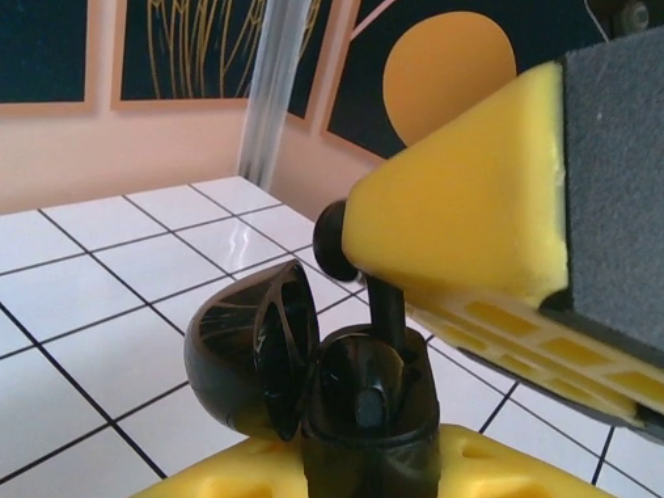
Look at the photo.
checking depth order, the black earbud at (x=332, y=232) or the lid at (x=246, y=353) nearer the camera?
A: the black earbud
B: the lid
-> B
Give me the depth of the black case at (x=369, y=454).
A: 14 cm
B: 6 cm
C: 30 cm
-> B
what is distance between the black earbud at (x=332, y=232) and the black case at (x=369, y=454)
Report lengths in centimetres. Round it.
-> 4 cm.
Pick the nearer of point (x=3, y=212) and point (x=548, y=247).
A: point (x=548, y=247)
B: point (x=3, y=212)
-> A
Between point (x=350, y=64) and point (x=351, y=279), which is at greater depth?
A: point (x=351, y=279)
B: point (x=350, y=64)
-> B
Estimate the distance from the camera to point (x=587, y=190).
A: 13 cm
B: 28 cm
C: 3 cm
D: 6 cm
-> D
